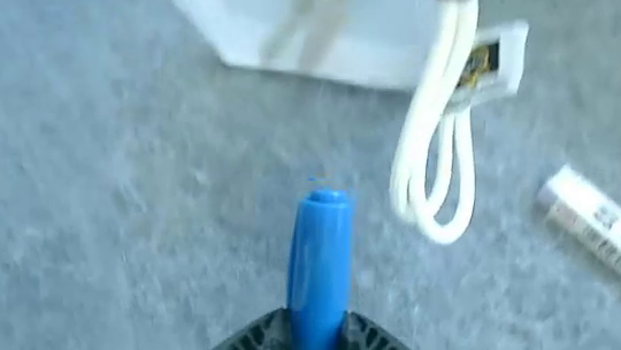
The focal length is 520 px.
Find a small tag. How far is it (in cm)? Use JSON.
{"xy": [495, 58], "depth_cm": 16.4}
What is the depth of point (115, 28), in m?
0.301
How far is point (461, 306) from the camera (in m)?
0.227
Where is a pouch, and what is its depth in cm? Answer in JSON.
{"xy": [296, 9], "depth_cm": 23.1}
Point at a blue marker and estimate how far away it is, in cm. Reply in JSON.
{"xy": [316, 273], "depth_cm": 12.0}
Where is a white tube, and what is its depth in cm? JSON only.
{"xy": [605, 227], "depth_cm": 22.7}
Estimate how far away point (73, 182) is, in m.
0.258
